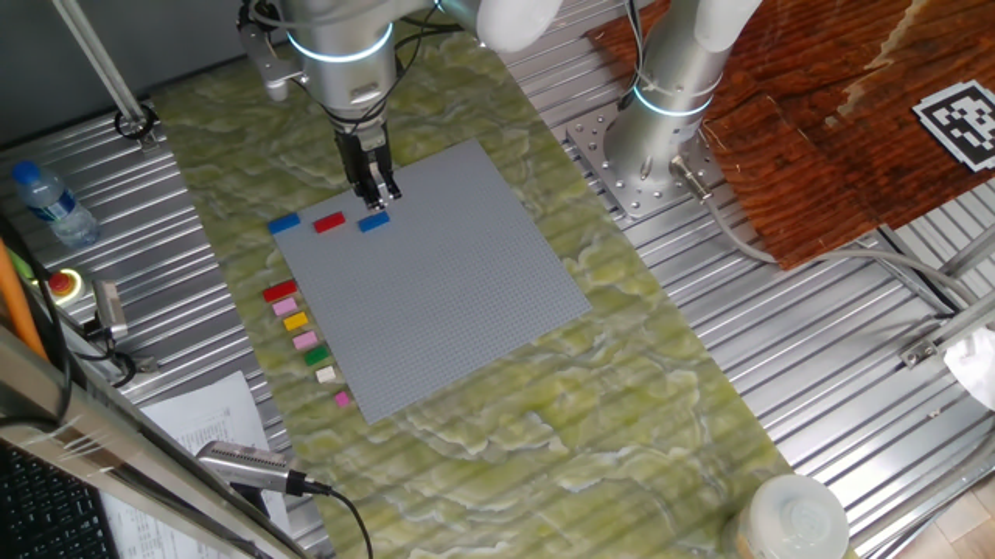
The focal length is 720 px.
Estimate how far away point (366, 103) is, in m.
0.74
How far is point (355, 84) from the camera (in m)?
0.71
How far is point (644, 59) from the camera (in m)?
1.05
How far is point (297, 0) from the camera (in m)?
0.62
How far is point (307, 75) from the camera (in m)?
0.72
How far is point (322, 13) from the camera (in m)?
0.63
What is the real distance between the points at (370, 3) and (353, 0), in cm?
1.9
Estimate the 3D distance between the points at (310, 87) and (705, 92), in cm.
59.2
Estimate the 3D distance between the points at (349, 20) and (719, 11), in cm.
48.9
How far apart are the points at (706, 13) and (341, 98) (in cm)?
47.6
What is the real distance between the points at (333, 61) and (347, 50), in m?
0.02
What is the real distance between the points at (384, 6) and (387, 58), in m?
0.06
